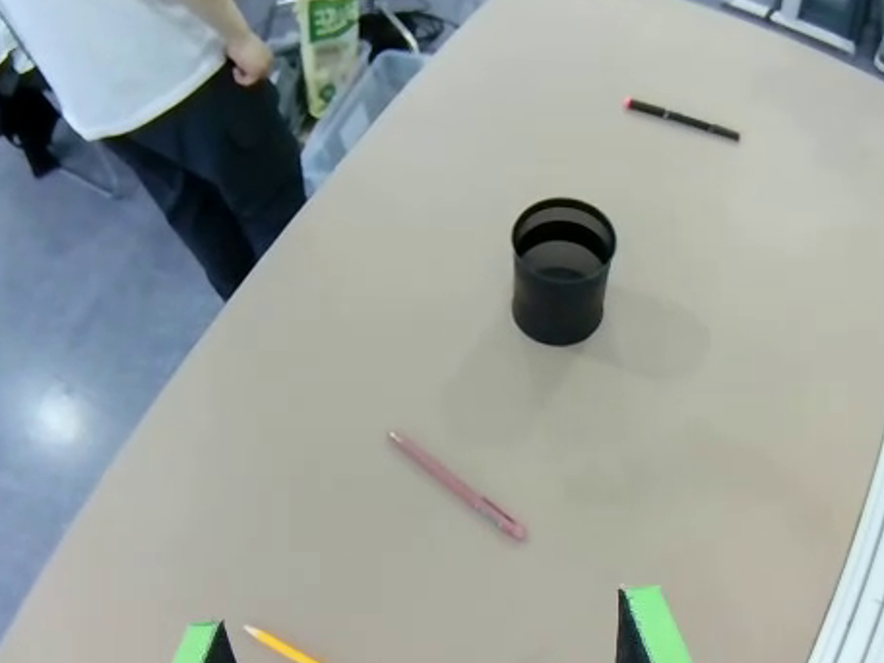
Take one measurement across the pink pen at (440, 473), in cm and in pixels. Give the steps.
Physical span ≈ 13.9 cm
Edge pixels: (391, 435), (524, 538)
Span in pixels = √((524 − 391)² + (538 − 435)²) = 168 px
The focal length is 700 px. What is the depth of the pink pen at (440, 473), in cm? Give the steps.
Depth = focal length × physical span ÷ span in pixels = 700 × 13.9 ÷ 168 = 57.9 cm
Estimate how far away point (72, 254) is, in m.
2.013
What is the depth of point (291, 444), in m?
0.599
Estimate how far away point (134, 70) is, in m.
0.897
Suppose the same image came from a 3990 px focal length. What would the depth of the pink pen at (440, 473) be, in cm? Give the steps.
Depth = focal length × physical span ÷ span in pixels = 3990 × 13.9 ÷ 168 = 330.1 cm
